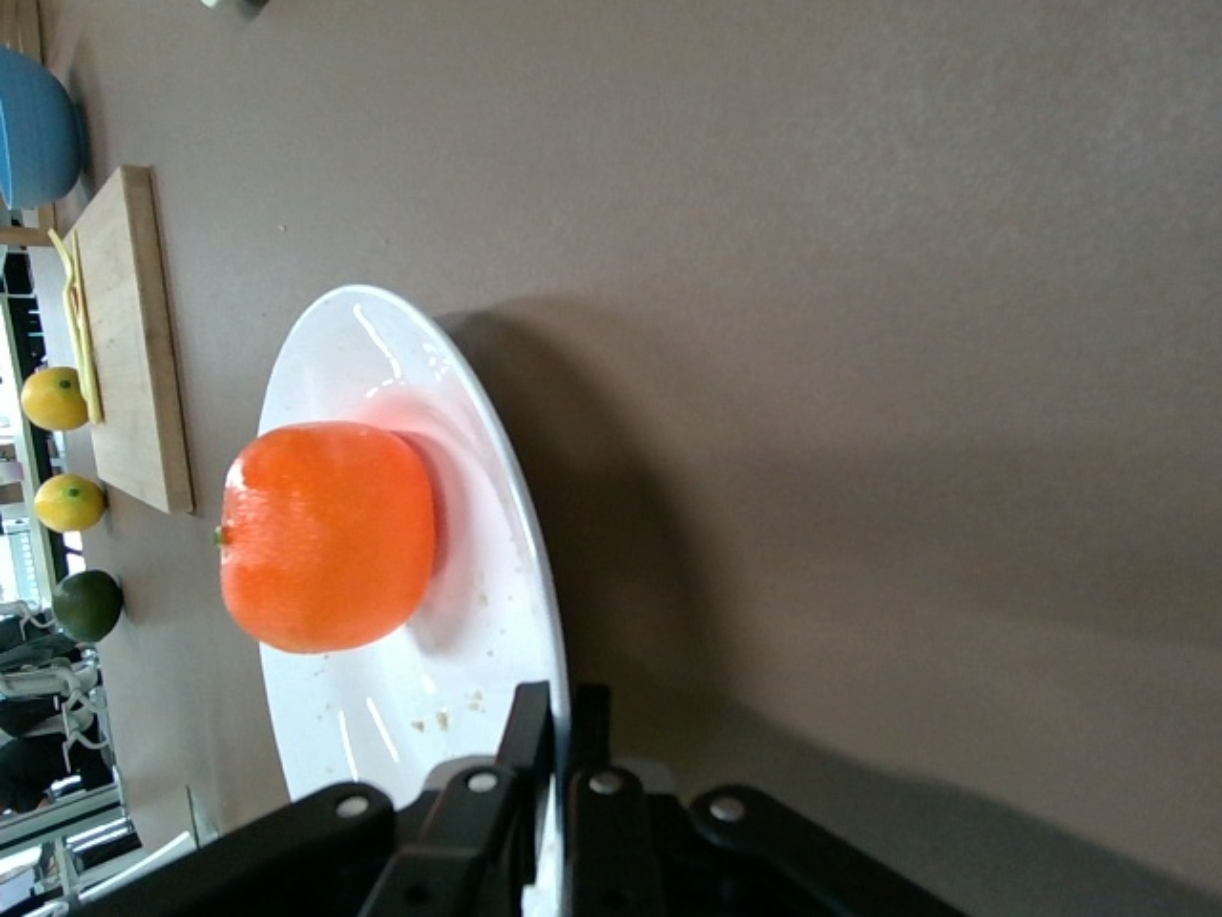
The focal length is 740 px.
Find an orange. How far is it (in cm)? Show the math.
Pixel: (329, 526)
Endpoints: (326, 423), (326, 650)
Size in the image = 650 - 423 = 227 px
Real size ≈ 6.5 cm
Depth = focal length * real size / size in the image = 740 * 6.5 / 227 = 21.2 cm
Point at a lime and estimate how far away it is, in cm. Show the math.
Pixel: (86, 600)
Endpoints: (69, 575), (108, 634)
Size in the image = sqrt((108 - 69)^2 + (634 - 575)^2) = 71 px
Real size ≈ 7.8 cm
Depth = focal length * real size / size in the image = 740 * 7.8 / 71 = 81.3 cm
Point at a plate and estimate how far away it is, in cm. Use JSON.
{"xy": [375, 715], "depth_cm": 25.7}
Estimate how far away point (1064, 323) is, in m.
0.107
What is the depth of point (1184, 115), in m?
0.094
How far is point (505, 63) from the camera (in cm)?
19.4
